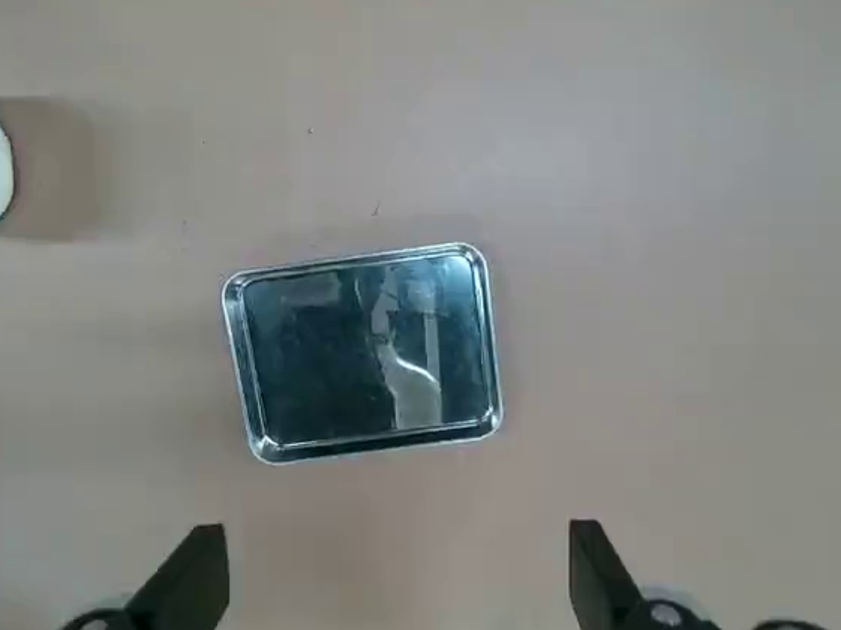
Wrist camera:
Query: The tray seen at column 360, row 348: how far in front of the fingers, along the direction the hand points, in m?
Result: ~0.442 meters.
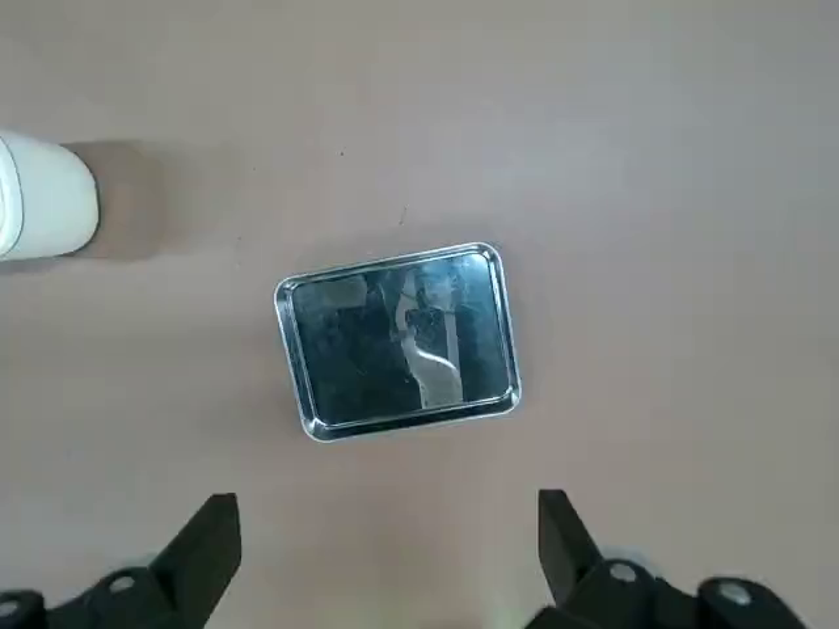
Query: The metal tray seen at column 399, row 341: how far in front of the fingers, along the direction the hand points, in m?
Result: ~0.446 meters.
